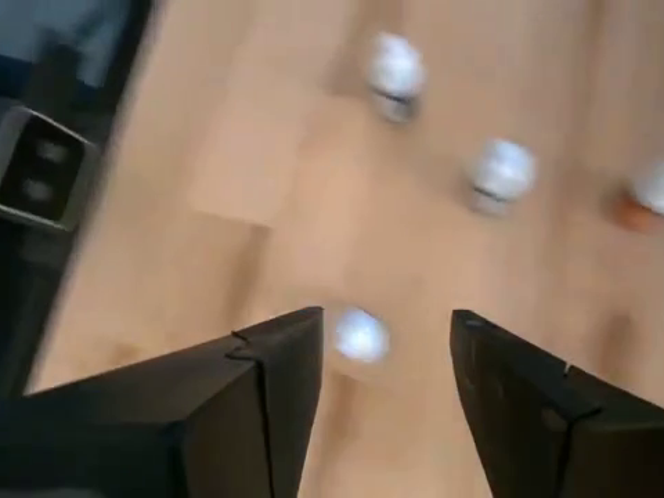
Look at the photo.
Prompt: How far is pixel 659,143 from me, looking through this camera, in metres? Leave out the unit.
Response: 0.183

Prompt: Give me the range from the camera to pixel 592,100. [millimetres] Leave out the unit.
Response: 190

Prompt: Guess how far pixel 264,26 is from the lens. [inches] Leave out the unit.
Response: 8.7

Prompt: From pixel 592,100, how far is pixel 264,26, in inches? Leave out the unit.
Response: 6.1

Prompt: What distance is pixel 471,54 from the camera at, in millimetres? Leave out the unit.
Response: 202

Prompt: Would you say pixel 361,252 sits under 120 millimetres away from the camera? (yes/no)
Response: no

